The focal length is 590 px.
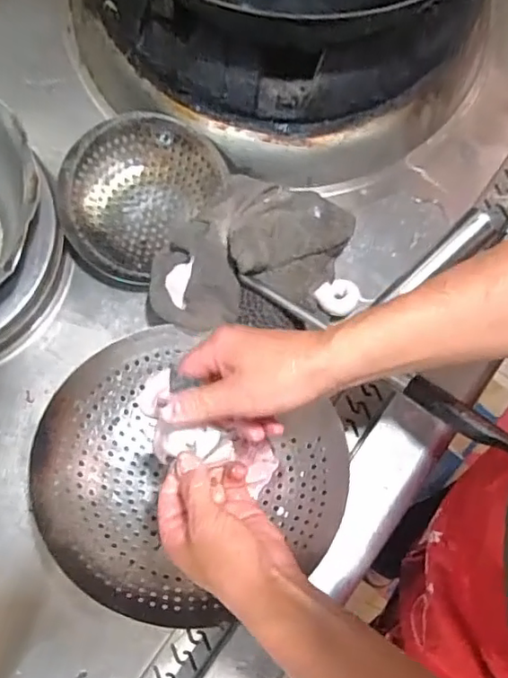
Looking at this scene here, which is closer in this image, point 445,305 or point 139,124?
point 445,305

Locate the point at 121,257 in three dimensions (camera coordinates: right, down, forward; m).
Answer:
(-0.154, -0.087, 0.702)

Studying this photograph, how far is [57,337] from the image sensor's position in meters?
0.674

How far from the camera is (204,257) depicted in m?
0.647

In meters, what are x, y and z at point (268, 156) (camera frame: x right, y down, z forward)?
(0.015, -0.202, 0.741)

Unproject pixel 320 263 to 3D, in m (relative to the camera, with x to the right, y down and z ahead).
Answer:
(0.071, -0.074, 0.671)

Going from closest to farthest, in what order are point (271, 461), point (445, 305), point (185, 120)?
point (445, 305), point (271, 461), point (185, 120)

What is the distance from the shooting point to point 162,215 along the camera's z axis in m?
0.737

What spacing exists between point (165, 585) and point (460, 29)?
0.701 m

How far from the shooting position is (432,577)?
22.17 inches

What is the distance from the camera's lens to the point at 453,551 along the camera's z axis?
55.5cm

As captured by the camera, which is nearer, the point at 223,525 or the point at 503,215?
the point at 223,525

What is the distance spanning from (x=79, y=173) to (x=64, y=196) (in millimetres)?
39

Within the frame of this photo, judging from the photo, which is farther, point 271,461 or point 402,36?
point 402,36

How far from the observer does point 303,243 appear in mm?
655

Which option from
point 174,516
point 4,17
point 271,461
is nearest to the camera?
point 174,516

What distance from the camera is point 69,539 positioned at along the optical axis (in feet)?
1.718

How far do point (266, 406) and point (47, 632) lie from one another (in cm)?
35.7

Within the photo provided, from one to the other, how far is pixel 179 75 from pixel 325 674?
2.047 feet

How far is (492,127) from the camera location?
2.805 feet

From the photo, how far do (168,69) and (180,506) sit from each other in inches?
19.32

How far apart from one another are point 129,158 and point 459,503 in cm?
53.8

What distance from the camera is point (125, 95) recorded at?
0.759 meters
